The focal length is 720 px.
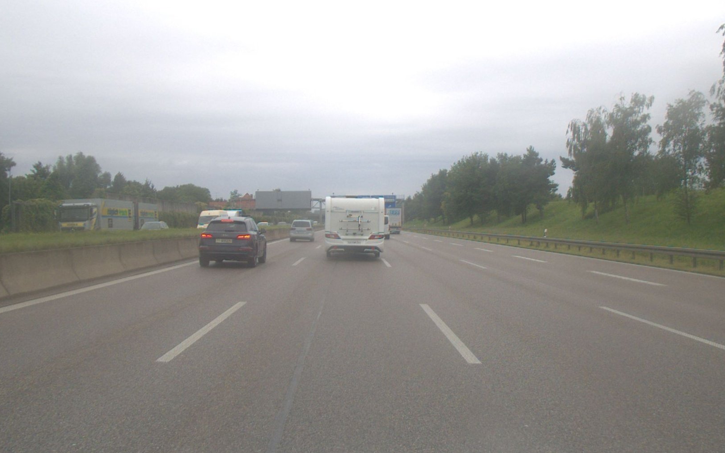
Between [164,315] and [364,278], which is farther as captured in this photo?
[364,278]

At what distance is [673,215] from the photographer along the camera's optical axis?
58312mm

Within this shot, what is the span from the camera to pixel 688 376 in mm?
7597

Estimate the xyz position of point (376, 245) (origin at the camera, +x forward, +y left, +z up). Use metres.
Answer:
(28.46, -0.56, -0.72)

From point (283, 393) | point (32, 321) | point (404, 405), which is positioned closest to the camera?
point (404, 405)

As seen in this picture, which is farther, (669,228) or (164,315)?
(669,228)

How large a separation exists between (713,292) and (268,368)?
44.4 ft

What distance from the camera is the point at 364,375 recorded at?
7451 mm

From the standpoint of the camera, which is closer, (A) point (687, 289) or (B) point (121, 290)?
(B) point (121, 290)

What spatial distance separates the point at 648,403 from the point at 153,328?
6.85 m

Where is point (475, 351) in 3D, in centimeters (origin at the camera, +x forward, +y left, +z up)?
(889, -139, -147)

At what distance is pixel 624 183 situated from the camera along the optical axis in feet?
213

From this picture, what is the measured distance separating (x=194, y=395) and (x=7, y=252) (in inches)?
372

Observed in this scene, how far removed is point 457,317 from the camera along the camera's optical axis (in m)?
12.2

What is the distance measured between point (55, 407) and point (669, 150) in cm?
5495

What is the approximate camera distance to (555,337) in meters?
10.0

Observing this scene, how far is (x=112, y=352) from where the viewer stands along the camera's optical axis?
8.44 meters

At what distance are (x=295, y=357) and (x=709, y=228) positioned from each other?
47857 millimetres

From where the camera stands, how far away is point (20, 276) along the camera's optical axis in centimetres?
1437

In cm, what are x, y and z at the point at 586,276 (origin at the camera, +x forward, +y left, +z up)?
(2255, -699, -149)

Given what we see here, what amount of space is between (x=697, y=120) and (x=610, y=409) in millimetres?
51590

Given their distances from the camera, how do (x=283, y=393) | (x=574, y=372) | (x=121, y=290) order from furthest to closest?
1. (x=121, y=290)
2. (x=574, y=372)
3. (x=283, y=393)

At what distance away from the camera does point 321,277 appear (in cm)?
2061
